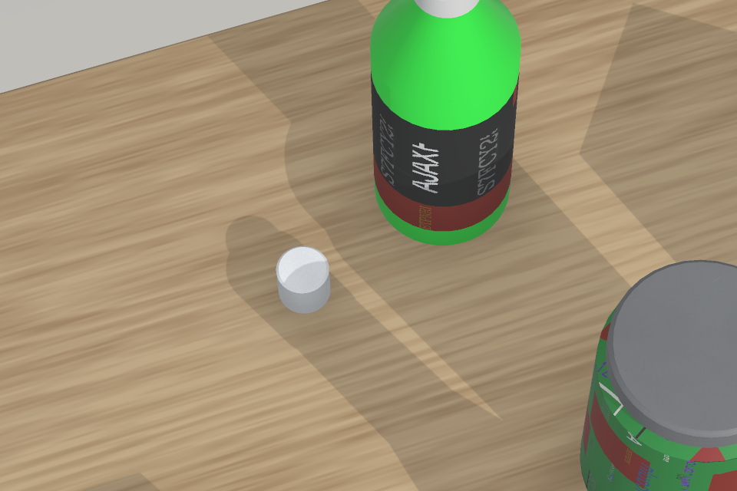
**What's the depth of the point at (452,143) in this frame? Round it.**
The point at (452,143) sits about 103 cm away.

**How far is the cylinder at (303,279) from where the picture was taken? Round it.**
The cylinder at (303,279) sits about 109 cm away.

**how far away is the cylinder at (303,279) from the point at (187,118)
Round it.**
roughly 12 cm

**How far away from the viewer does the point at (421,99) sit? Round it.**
Depth: 101 cm.

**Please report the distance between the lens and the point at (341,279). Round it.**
I'd say 112 cm.

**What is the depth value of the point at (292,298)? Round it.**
The point at (292,298) sits about 109 cm away.

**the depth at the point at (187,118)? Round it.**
I'd estimate 116 cm.

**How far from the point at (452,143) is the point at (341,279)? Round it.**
Best guess: 12 cm.

